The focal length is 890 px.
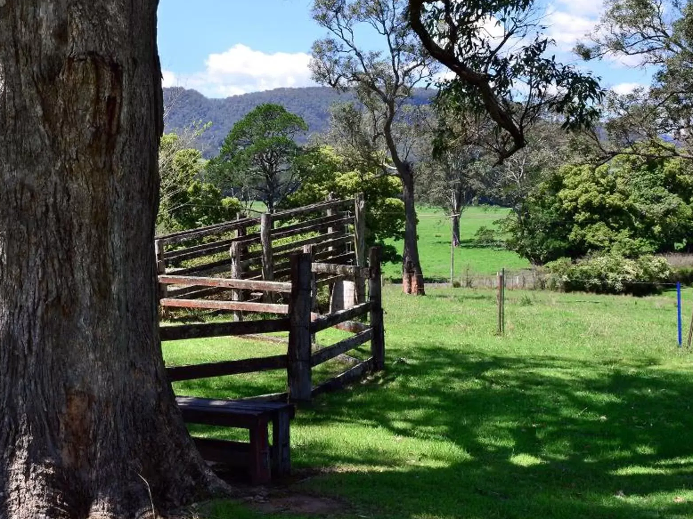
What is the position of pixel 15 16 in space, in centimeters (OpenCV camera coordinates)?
(-175, -128, 452)

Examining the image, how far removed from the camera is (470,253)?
2449 inches

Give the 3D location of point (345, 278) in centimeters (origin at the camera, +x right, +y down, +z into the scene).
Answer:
(-3, 29, 1441)

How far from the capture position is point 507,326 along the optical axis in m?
16.7

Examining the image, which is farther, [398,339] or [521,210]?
[521,210]

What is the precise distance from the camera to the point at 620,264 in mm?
36531

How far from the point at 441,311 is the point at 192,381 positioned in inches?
409

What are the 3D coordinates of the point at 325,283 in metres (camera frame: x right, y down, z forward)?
(-0.48, 0.52, 20.01)

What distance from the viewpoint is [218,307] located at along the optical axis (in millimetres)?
11209

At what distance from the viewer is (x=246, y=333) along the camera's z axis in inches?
334

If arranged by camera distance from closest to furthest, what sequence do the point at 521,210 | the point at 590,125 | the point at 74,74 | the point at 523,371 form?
the point at 74,74
the point at 590,125
the point at 523,371
the point at 521,210

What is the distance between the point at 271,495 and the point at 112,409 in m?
1.38

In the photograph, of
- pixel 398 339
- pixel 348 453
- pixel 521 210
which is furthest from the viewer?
pixel 521 210

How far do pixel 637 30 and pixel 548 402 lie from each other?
21.1 m

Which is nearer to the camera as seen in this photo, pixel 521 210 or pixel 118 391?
pixel 118 391

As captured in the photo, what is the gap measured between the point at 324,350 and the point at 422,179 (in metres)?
59.9

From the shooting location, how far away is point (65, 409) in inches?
185

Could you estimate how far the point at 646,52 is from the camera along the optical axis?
91.0 ft

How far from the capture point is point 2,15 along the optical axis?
4.52 meters

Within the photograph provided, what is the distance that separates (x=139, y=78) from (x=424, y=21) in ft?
15.6

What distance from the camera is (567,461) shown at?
7.69 m

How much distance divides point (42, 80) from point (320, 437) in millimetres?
4477
